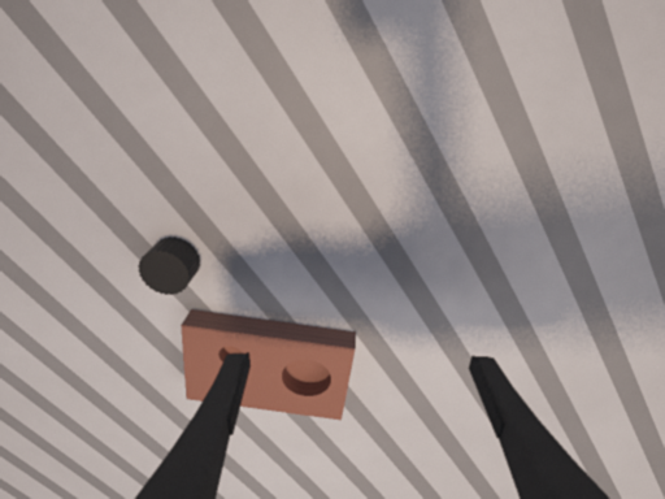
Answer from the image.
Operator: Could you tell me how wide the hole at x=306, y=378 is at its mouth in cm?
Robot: 2.1
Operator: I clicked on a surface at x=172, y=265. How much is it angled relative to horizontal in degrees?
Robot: 1
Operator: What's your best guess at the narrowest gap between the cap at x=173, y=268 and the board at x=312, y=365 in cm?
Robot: 1.5
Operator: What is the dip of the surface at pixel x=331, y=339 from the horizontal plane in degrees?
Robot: 88
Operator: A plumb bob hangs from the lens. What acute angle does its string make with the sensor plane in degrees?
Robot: 62
